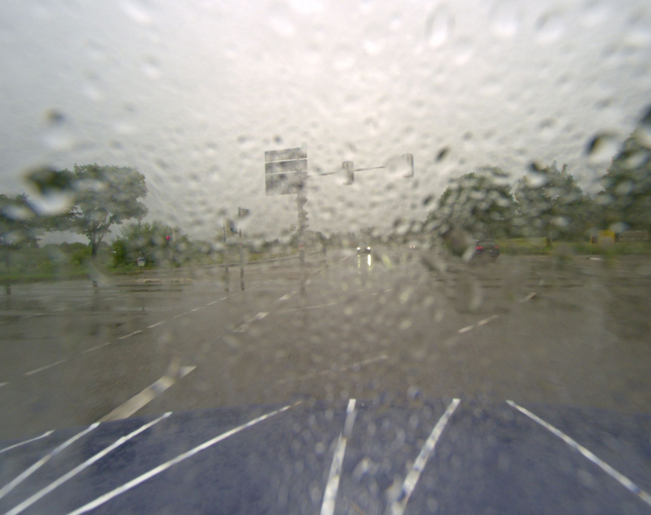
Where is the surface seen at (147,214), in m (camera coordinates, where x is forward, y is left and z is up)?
(29.81, 16.15, 4.01)

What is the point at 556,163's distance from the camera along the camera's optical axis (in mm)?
28958

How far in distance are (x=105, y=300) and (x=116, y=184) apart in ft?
65.4

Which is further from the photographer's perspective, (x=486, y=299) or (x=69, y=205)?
(x=69, y=205)

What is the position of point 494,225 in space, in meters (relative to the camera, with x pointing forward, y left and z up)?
(47.63, -27.81, 5.23)

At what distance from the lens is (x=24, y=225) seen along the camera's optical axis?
31.8m

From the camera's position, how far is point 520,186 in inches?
1291

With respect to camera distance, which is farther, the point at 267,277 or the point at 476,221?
the point at 476,221

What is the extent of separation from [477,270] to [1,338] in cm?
1618

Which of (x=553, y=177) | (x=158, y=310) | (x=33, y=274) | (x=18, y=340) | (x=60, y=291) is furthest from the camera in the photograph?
(x=553, y=177)

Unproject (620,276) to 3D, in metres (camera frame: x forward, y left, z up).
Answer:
(10.85, -11.42, -0.73)

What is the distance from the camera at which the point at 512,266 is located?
52.6ft

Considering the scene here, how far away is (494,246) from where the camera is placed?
62.3 ft

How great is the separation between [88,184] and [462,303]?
30588 millimetres

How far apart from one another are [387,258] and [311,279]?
15.2 metres

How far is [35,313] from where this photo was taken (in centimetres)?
953

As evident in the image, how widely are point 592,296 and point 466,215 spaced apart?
35.7m

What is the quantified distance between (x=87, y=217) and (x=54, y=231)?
658 cm

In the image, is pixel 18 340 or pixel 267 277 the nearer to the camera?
pixel 18 340

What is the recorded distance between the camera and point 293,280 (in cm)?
1400

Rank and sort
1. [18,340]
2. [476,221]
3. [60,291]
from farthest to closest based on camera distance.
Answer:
[476,221] > [60,291] > [18,340]

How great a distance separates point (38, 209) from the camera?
31008 mm

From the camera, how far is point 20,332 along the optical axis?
24.1 feet
